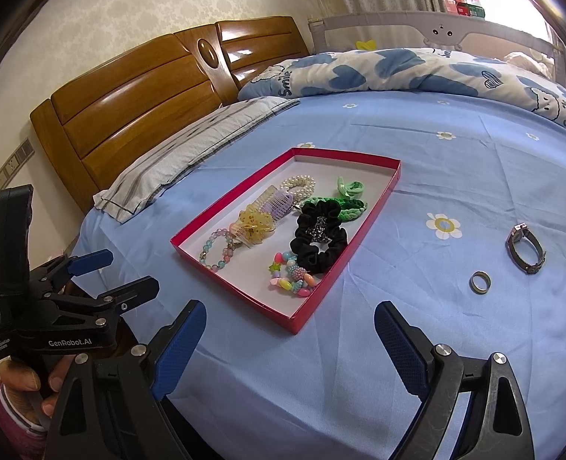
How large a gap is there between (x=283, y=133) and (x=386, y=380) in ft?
1.931

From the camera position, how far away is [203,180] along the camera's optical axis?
493 millimetres

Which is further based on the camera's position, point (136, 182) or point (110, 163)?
point (110, 163)

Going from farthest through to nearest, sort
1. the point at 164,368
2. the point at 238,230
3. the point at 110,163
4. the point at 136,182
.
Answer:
1. the point at 110,163
2. the point at 136,182
3. the point at 238,230
4. the point at 164,368

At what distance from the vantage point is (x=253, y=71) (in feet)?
3.611

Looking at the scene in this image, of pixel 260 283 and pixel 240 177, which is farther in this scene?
pixel 240 177

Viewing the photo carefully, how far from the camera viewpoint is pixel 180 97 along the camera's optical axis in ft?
2.784

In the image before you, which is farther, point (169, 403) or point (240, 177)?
point (240, 177)

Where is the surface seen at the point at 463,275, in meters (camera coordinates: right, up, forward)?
(0.173, -0.042, 0.167)

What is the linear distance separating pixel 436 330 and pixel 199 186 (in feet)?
1.588

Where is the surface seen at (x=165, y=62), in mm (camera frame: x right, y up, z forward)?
(-543, 773, 735)

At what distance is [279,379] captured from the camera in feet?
0.492

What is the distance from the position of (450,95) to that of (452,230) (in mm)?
724

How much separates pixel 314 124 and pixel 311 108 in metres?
0.194

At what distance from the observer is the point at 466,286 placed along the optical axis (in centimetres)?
15.8

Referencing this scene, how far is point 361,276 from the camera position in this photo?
206 mm

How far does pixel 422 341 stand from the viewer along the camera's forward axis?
6.9 centimetres

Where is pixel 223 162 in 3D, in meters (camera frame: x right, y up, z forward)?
(-0.149, 0.170, 0.543)

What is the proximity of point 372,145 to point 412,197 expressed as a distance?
18.2 cm

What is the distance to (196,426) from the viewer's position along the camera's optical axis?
131 mm

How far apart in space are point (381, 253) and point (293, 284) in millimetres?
96

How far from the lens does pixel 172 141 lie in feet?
2.402

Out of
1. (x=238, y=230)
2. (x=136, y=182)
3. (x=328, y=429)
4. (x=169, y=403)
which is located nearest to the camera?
(x=328, y=429)
